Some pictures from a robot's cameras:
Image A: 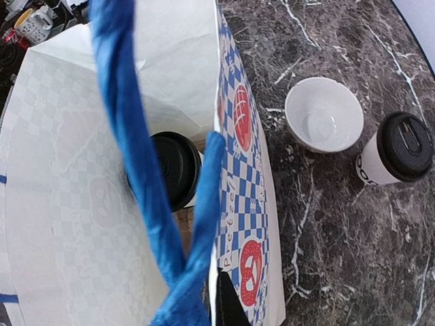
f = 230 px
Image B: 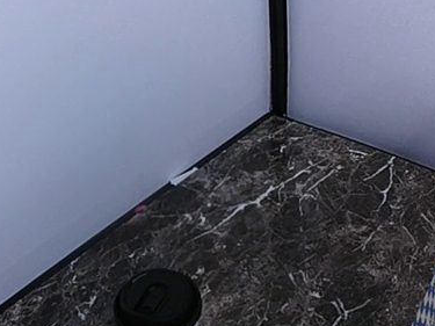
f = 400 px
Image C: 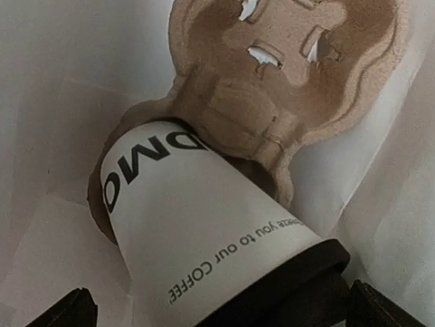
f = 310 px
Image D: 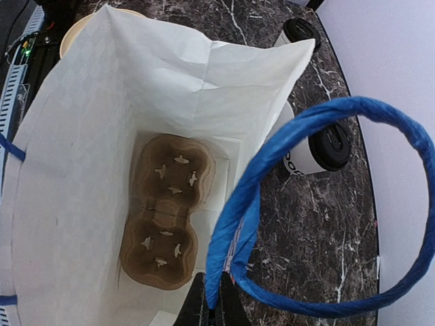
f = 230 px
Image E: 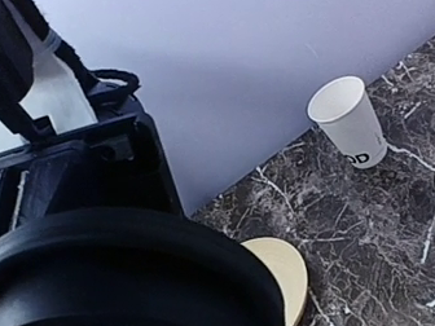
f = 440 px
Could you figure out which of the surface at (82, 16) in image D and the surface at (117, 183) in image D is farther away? The surface at (82, 16) in image D, it's more distant.
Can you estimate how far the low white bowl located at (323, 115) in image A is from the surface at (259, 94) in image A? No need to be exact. Just about 11 centimetres.
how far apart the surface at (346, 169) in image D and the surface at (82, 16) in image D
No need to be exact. I'd say 71 centimetres.
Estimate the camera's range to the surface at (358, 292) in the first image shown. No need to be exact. The camera is 27 centimetres from the surface at (358, 292) in the first image shown.
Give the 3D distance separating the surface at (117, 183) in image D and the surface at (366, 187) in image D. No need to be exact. Looks like 54 centimetres.
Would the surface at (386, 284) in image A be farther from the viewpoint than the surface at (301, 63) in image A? Nope.
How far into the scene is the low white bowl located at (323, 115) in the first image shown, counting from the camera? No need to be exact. I'd estimate 34 centimetres.
